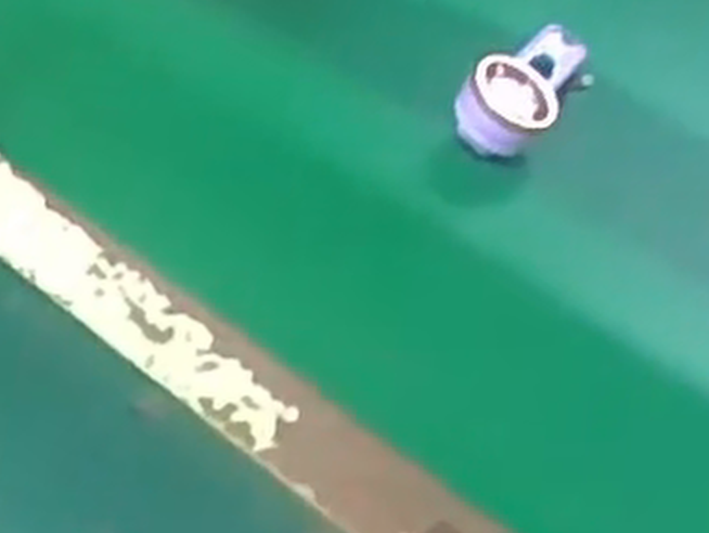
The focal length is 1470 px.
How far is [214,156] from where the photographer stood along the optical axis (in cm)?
73.1

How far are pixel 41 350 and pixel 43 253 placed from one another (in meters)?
0.055

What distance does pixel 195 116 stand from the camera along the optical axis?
0.745 metres

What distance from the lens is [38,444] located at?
51.4cm

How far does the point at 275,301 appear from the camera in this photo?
2.319ft

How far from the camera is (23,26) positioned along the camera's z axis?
78.4 centimetres

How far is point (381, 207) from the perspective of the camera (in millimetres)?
686

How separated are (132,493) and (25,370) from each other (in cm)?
7.0

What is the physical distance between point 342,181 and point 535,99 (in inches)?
4.27

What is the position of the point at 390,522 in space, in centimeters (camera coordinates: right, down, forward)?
(1.3, 8.9, 51.0)

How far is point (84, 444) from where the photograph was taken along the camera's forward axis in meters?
0.513

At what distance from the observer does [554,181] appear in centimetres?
64.8

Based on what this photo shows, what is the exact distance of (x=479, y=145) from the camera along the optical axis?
638 millimetres

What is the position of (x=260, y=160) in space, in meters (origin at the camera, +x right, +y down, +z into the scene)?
(-0.046, -0.052, 0.722)

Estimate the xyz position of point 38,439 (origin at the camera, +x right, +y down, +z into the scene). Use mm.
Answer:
(-113, 62, 516)
